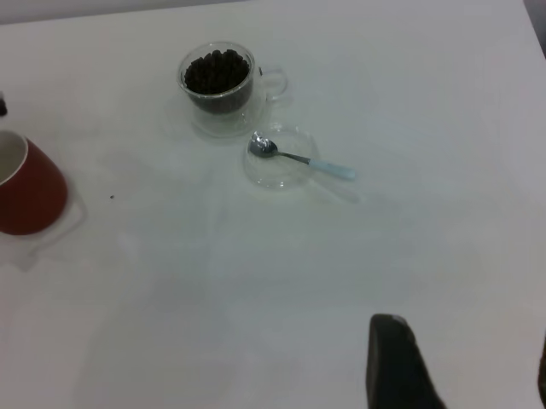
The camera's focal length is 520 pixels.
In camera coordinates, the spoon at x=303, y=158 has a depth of 22.8 in.
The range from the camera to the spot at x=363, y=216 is 21.0 in.
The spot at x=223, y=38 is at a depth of 27.4 in.
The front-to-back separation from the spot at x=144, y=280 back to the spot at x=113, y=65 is 6.7 in.
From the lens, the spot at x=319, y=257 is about 20.3 in away.
